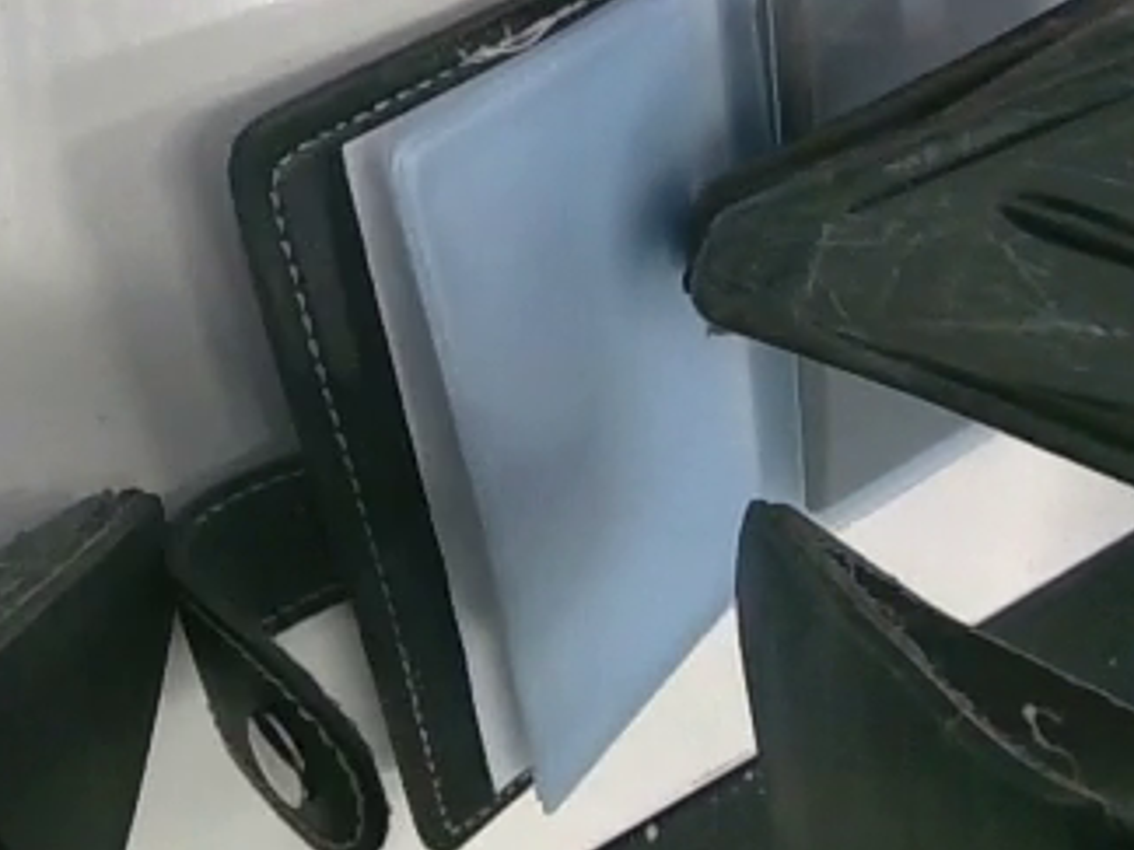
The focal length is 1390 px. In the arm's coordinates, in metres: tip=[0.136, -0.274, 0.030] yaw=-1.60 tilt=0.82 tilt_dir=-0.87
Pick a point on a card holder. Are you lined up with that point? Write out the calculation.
Card holder: pixel (358, 519)
Where the gripper would land, going straight down: (389, 480)
Gap right in the image ≈ -0.004 m
Gap up in the image ≈ -0.004 m
Image right, in the arm's axes = (cos(yaw), sin(yaw)) = (cos(-1.60), sin(-1.60)) = (-0.029, -1.000)
Image up, in the arm's axes = (-sin(yaw), cos(yaw)) = (1.000, -0.029)
Move = gap right * image right + gap up * image up = -0.004 * (-0.029, -1.000) + (-0.004) * (1.000, -0.029) = (-0.004, 0.004) m
Goal = tip + move = (0.136, -0.274) + (-0.004, 0.004) = (0.132, -0.270) m
Distance to move = sqrt((-0.004)^2 + 0.004^2) = 0.006 m
Lined up (within 0.02 m)? 0.006 < 0.02, so yes
